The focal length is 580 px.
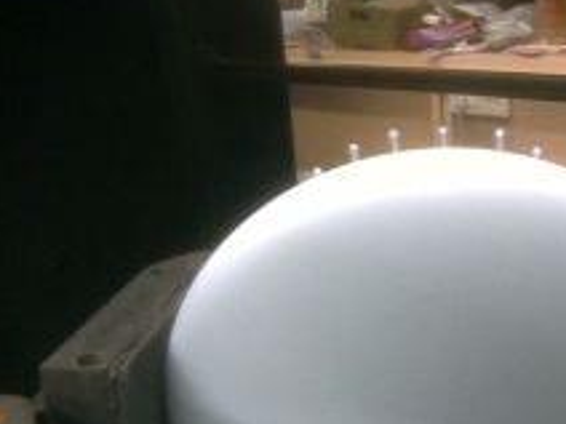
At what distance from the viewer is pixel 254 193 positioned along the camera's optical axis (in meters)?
1.52

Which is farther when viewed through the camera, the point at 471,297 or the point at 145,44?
the point at 145,44

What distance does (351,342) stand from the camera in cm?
6.7

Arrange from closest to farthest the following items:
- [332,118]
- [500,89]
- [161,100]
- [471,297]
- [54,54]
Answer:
[471,297]
[500,89]
[54,54]
[161,100]
[332,118]

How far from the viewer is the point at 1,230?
1259 mm

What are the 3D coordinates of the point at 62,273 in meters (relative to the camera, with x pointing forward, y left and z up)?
(1.363, 0.477, -0.139)

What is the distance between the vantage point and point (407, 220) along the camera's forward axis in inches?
2.71

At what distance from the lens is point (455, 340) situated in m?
0.06

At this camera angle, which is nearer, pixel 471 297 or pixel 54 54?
pixel 471 297

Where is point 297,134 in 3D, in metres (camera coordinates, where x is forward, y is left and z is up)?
(2.065, -0.060, 0.268)

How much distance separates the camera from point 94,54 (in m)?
1.32

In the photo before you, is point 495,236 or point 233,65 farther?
point 233,65

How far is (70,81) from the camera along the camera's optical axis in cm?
129.9

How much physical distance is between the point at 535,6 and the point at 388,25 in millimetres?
427

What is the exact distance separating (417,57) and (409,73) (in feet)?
1.64

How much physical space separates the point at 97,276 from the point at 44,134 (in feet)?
1.12

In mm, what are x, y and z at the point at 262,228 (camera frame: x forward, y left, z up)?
(76, 2, -2)

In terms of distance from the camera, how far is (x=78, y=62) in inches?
51.33

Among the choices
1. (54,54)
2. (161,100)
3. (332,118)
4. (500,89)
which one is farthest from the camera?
(332,118)

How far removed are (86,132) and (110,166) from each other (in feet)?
0.31

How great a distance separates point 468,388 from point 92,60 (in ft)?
4.50

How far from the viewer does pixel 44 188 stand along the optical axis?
1302mm

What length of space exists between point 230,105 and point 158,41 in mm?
210
